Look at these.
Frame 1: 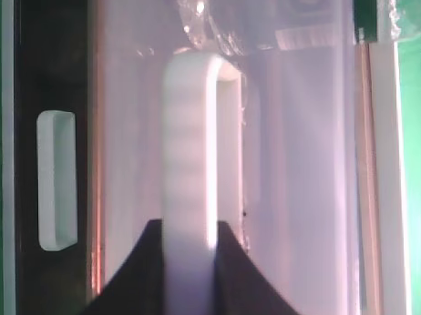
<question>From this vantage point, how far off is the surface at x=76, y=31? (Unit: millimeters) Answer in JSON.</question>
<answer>{"answer_mm": 339}</answer>
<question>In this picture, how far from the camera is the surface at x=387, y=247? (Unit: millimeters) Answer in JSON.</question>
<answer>{"answer_mm": 274}</answer>
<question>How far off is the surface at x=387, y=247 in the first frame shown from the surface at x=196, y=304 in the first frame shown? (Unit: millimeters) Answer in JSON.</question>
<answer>{"answer_mm": 206}</answer>
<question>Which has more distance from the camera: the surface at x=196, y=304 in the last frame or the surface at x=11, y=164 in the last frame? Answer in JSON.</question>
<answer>{"answer": "surface at x=11, y=164 in the last frame"}</answer>
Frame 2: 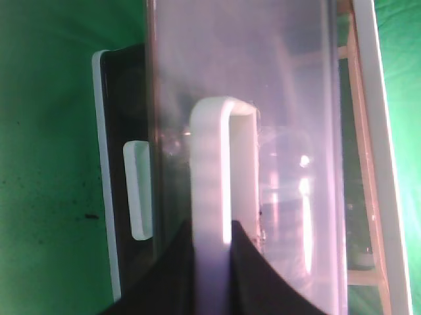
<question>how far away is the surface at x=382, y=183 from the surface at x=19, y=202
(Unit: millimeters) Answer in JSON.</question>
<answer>{"answer_mm": 308}</answer>
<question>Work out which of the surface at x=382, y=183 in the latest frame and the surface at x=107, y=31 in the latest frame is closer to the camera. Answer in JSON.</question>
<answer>{"answer": "surface at x=382, y=183 in the latest frame"}</answer>
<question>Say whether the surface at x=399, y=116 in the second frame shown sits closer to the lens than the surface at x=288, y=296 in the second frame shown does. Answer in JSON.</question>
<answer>{"answer": false}</answer>
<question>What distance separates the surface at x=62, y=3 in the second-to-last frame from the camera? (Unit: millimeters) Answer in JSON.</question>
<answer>{"answer_mm": 344}</answer>
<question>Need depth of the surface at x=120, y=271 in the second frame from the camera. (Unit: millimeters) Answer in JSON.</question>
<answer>{"answer_mm": 348}</answer>
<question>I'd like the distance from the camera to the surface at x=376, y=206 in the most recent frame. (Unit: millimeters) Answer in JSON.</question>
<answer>{"answer_mm": 261}</answer>
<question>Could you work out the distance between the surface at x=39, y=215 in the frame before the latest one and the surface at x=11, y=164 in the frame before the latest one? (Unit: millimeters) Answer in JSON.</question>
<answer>{"answer_mm": 48}</answer>
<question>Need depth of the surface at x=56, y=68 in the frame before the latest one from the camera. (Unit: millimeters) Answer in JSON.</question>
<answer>{"answer_mm": 342}</answer>
